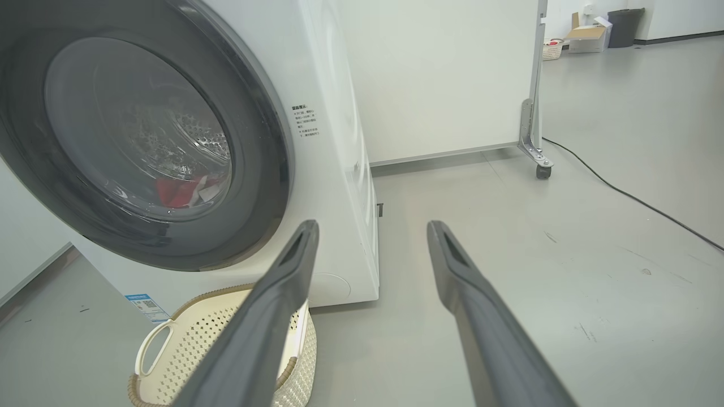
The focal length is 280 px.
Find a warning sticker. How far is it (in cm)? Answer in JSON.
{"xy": [302, 112], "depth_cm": 36.7}
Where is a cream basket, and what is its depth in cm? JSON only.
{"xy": [197, 323], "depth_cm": 53.8}
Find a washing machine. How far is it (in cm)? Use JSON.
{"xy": [184, 193], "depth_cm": 50.3}
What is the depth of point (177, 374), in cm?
47.7
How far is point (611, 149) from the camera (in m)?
0.924
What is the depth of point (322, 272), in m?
0.541
